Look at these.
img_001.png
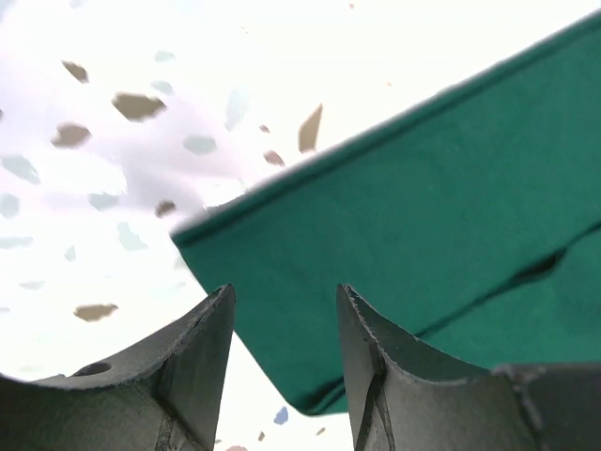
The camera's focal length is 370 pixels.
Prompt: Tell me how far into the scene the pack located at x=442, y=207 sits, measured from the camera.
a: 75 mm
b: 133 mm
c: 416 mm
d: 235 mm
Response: d

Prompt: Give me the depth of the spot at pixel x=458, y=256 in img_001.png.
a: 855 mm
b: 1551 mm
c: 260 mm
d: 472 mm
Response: c

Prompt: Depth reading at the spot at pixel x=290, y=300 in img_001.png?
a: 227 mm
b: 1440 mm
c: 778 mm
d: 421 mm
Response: a

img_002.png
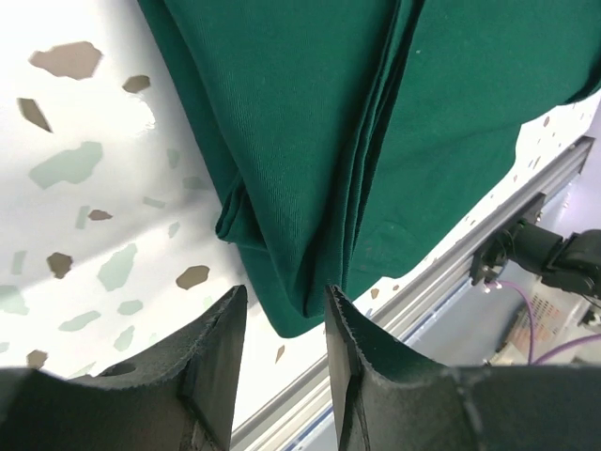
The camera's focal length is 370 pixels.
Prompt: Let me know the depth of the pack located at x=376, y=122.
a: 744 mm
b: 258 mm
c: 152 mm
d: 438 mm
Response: c

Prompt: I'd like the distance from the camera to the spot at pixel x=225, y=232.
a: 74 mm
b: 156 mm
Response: b

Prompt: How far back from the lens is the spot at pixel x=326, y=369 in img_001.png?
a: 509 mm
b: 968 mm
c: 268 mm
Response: c

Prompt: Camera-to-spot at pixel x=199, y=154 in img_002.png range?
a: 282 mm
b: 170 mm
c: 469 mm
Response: b

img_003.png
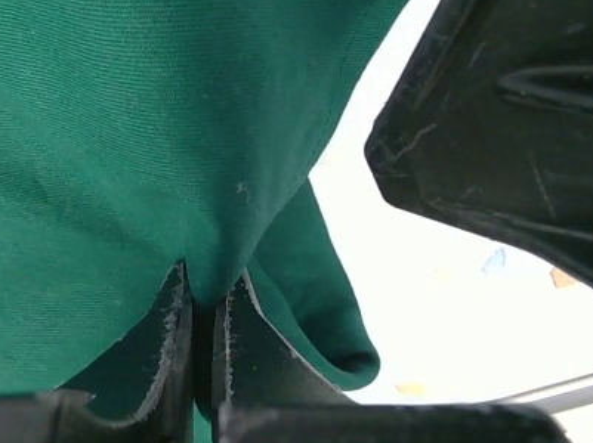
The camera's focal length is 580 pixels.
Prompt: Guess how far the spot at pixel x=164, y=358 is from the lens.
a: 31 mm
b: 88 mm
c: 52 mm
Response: b

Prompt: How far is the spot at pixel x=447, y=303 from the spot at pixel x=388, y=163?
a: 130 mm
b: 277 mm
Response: a

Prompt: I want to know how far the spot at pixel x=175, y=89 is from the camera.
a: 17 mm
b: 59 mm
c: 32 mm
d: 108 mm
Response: d

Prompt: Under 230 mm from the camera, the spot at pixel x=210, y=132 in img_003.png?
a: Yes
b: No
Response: a

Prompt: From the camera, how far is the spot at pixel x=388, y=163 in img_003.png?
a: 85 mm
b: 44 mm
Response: a

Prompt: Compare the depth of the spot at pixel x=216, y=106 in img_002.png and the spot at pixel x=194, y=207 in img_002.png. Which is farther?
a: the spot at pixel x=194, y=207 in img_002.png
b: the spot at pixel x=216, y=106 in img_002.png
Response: a

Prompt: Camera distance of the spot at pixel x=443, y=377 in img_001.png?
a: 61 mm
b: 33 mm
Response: a

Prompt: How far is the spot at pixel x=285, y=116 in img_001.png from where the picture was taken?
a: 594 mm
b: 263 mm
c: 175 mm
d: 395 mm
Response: c

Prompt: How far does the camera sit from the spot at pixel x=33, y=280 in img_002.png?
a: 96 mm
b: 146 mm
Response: b

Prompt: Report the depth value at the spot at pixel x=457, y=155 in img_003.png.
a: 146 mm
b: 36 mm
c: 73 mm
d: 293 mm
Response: c

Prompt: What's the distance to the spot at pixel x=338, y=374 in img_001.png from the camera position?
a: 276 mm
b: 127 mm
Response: a

